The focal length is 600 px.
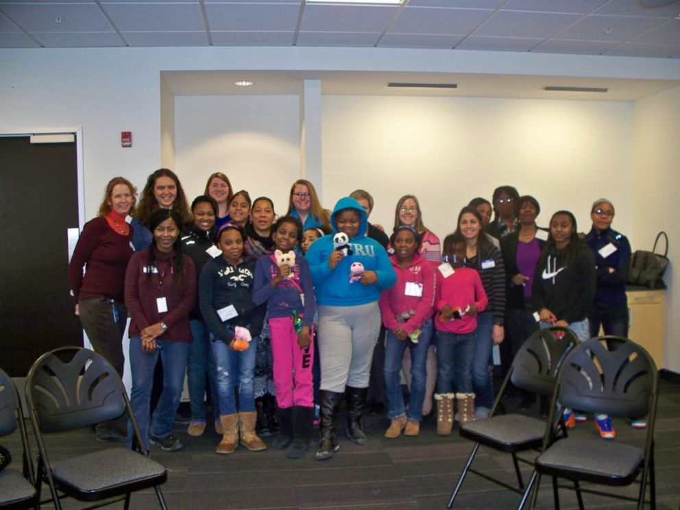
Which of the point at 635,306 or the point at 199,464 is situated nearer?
the point at 199,464

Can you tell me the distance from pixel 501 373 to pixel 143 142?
3.81 metres

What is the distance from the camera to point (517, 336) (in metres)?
4.57

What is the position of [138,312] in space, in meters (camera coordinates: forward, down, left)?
(3.53, 0.34, 1.19)

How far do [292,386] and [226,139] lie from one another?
3229 mm

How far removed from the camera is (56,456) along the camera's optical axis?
373 centimetres

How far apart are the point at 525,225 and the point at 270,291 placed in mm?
2070

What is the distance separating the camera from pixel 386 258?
12.6 feet

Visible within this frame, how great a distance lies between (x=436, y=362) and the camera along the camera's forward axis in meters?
4.23

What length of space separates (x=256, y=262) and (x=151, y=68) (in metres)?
2.36

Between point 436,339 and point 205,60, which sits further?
point 205,60

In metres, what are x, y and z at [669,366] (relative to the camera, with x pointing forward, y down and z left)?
(5.69, 1.06, -3.13)

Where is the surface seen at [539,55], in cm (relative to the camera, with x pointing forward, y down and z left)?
(544, -181, -182)

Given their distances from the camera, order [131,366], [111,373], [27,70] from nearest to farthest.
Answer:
1. [111,373]
2. [131,366]
3. [27,70]

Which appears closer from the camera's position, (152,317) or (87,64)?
(152,317)

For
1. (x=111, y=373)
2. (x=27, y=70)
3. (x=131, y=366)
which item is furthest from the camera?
(x=27, y=70)

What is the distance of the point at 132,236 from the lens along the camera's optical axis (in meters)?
4.07

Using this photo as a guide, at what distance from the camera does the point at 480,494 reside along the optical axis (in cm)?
314

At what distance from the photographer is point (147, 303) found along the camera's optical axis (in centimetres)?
358

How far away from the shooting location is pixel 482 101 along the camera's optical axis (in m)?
6.38

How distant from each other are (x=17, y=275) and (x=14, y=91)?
1560mm

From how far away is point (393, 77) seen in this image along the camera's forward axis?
5461mm

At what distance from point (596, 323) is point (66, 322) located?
14.4 ft
